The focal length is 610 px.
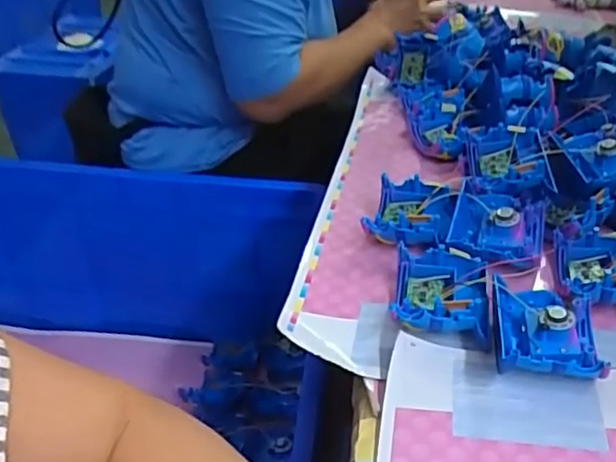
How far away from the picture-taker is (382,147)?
29.30 inches

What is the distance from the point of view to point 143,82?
38.17 inches

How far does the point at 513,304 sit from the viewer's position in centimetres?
46.5

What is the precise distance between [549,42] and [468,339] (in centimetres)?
58.4

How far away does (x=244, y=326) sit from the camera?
1001 mm

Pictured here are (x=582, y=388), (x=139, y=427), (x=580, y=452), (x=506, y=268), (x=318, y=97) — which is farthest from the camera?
(x=318, y=97)

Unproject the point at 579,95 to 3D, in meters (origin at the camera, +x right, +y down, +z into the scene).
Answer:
(0.339, -0.171, 0.728)

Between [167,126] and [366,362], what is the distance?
617 mm

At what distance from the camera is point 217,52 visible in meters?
0.868

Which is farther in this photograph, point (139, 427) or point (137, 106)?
point (137, 106)

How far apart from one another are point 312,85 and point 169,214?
27.3 cm

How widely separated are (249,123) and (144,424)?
649mm

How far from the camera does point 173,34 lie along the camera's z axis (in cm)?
90.9

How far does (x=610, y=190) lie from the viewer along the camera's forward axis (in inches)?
21.57

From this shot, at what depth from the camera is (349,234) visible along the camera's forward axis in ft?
1.958

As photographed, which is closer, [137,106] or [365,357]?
[365,357]

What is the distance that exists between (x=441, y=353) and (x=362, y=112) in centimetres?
43.5

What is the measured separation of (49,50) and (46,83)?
0.428 feet

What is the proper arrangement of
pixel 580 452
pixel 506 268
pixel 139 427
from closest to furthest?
pixel 139 427
pixel 580 452
pixel 506 268

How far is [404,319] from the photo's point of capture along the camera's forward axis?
464 millimetres

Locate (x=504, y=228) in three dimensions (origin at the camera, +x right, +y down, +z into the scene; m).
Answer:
(0.178, -0.002, 0.533)

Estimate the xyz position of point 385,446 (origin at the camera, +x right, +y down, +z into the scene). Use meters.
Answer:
(0.052, 0.143, 0.395)

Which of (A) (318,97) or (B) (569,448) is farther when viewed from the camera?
(A) (318,97)
